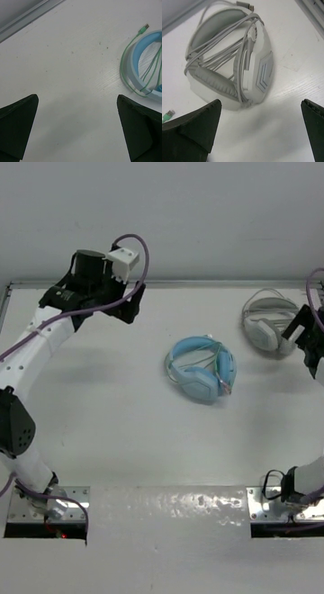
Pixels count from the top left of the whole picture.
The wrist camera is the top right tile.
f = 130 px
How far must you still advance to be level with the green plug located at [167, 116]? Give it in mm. Approximately 73 mm.
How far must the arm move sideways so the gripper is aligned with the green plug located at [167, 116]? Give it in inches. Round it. Around 9 in to the left.
